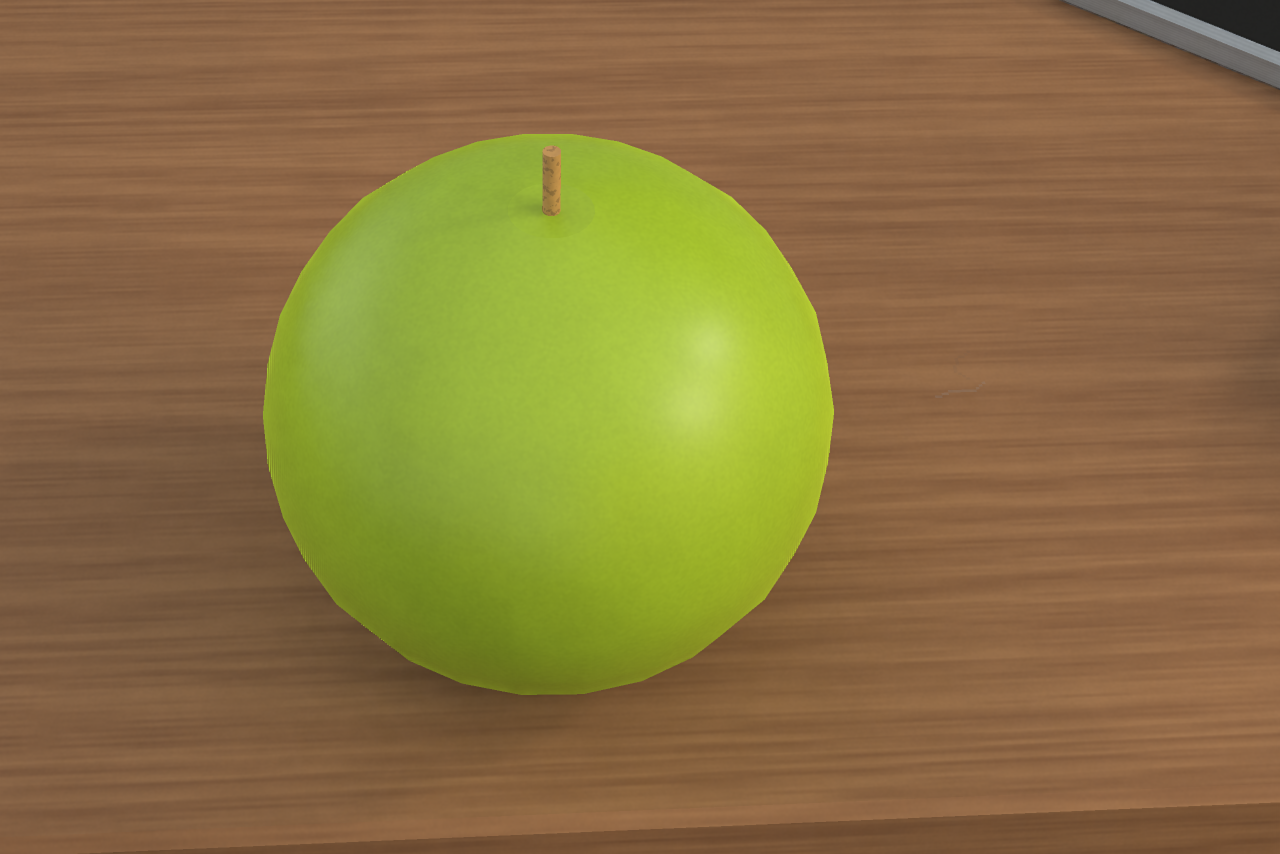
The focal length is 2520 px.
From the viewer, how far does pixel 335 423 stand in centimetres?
34.1

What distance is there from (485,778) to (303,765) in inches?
1.06

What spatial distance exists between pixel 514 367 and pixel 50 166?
17.3cm

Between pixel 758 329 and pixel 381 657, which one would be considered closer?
pixel 758 329

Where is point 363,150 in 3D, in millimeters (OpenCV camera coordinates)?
(-52, -52, 478)

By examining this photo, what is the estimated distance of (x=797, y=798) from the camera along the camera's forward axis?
37.0 centimetres

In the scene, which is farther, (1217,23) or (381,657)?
(1217,23)

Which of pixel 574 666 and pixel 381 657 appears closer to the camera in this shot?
pixel 574 666

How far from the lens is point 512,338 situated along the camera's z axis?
1.093ft

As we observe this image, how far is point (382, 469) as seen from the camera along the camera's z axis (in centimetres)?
33.7

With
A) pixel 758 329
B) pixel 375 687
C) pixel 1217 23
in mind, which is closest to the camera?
pixel 758 329

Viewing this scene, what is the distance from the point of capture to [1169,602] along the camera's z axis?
0.40 meters

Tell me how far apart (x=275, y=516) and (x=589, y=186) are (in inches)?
3.61

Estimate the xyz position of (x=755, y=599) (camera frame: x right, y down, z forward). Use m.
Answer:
(0.017, 0.025, 0.362)

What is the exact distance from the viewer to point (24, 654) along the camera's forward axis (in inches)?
15.17

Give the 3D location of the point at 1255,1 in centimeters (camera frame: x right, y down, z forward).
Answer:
(12.4, -8.6, 50.9)

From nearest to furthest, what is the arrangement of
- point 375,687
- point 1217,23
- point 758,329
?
point 758,329, point 375,687, point 1217,23

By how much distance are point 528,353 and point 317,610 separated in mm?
81

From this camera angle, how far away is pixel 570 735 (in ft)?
1.24

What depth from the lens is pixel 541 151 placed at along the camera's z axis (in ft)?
1.17

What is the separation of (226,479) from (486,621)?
8.7 cm

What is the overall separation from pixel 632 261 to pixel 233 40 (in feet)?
0.62

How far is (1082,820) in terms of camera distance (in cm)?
37.5
